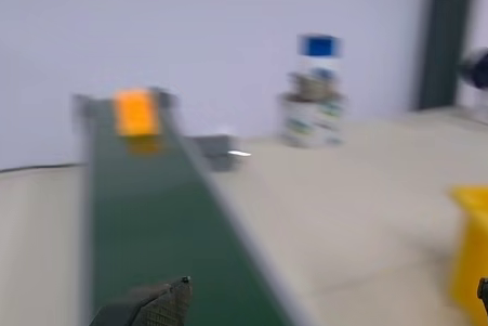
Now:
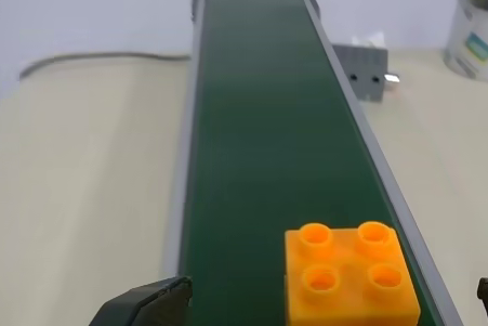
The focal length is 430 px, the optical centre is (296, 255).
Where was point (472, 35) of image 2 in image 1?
[290, 119]
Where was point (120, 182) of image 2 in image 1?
[32, 249]
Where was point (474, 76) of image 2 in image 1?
[300, 145]
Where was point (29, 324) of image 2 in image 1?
out of view
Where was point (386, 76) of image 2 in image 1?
[238, 153]
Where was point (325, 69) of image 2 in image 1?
[176, 143]
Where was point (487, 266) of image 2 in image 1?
[310, 247]
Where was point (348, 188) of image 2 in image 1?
[190, 193]
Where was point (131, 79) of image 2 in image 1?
[30, 184]
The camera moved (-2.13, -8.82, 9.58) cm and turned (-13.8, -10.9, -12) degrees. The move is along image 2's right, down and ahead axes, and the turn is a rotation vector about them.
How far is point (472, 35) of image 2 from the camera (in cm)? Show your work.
Same point in image 1: (290, 119)
Lens distortion: small
Without the rotation = (290, 119) rotated by (13.8, 10.9, 12) degrees = (421, 0)
Parallax in x = 421 - 472 = -51 px
Pixels from centre = 421 - 296 = 125 px
Depth = (focal length × move right - pixels from centre × move ahead) / parallax = (430 × (-2.13) - 125 × 9.58) / (-51) = (-915.9 - 1197.5) / (-51) = -2113.4 / (-51) = 41.4 cm
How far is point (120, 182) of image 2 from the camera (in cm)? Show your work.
Same point in image 1: (32, 249)
Lens distortion: small
Without the rotation = (32, 249) rotated by (13.8, 10.9, 12) degrees = (142, 104)
Parallax in y = 104 - 182 = -78 px
Pixels from centre = 104 - 255 = -151 px
Depth = (focal length × move down - pixels from centre × move ahead) / parallax = (430 × (-8.82) - (-151) × 9.58) / (-78) = (-3792.6 - (-1446.58)) / (-78) = -2346.02 / (-78) = 30.1 cm
